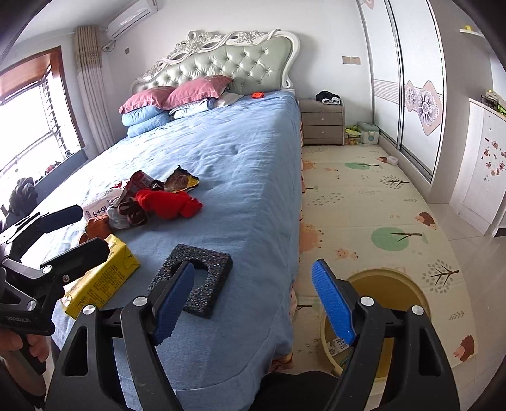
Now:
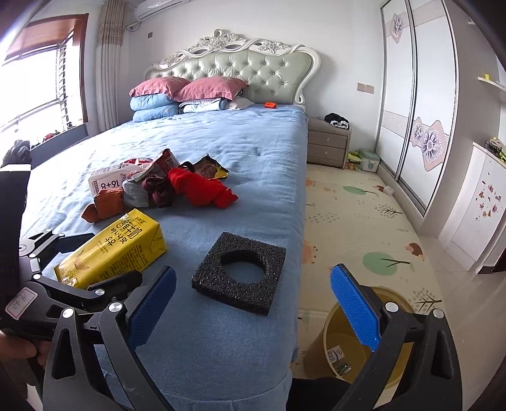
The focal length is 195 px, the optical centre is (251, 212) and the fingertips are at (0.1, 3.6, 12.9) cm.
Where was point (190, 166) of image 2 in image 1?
[159, 183]
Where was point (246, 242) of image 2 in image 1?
[195, 251]
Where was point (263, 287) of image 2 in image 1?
[201, 293]
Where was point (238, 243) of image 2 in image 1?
[188, 253]
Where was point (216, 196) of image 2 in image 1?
[180, 208]
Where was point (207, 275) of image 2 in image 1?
[159, 284]
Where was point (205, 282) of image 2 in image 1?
[157, 291]
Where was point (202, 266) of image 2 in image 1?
[156, 277]
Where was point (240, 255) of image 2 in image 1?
[190, 264]
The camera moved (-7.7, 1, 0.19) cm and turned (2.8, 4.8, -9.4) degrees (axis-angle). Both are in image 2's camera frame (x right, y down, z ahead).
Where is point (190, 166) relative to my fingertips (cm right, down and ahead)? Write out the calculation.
In image 1: (159, 183)
Lens distortion: too large to triangulate
Depth by eye ~ 28.6 cm
Right of the camera ~ -9.6 cm
Down from the camera ~ -7.2 cm
From the fingertips = (right, down, depth) - fingertips = (-9.6, -7.2, 28.6) - (0.1, 3.6, 12.9) = (-9.7, -10.8, 15.7) cm
Between the fingers? no
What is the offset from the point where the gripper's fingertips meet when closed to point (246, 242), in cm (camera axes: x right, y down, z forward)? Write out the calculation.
In image 1: (195, 251)
Lens distortion: small
Without the rotation = (195, 251) rotated by (-2.8, -4.8, 9.4) degrees = (170, 251)
Disparity in x = 170 - 246 = -76 px
Pixels from centre = 170 - 251 = -81 px
Depth = (focal length * move right - pixels from centre * move ahead) / disparity = (195 * (-7.7) - (-81) * 0.19) / (-76) = (-1501.5 - (-15.39)) / (-76) = -1486.11 / (-76) = 19.6 cm
Right of the camera = (x - centre x) * depth / focal length = (246 - 251) * 19.6 / 195 = -0.5 cm
Down from the camera = (y - centre y) * depth / focal length = (242 - 212) * 19.6 / 195 = 3.0 cm
From the fingertips = (right, down, depth) - fingertips = (-0.5, 3.0, 19.6) - (0.1, 3.6, 12.9) = (-0.6, -0.6, 6.7) cm
Between the fingers? no
